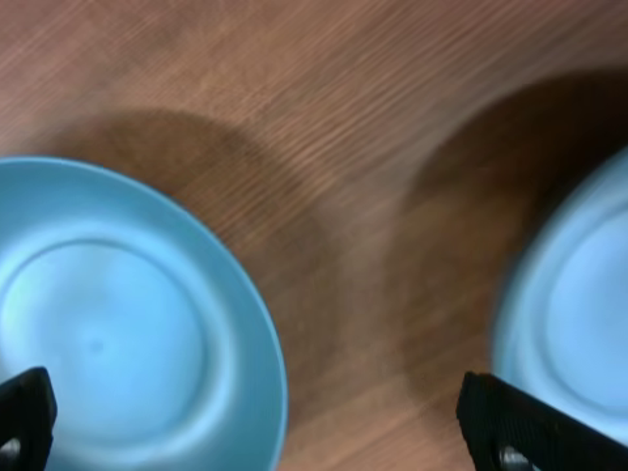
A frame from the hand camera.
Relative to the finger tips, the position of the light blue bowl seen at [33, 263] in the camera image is higher.
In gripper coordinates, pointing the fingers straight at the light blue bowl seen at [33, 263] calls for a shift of 0.124 metres left and 0.035 metres down.
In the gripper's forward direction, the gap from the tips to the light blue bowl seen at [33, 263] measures 0.123 metres.
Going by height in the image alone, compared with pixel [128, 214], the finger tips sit lower.
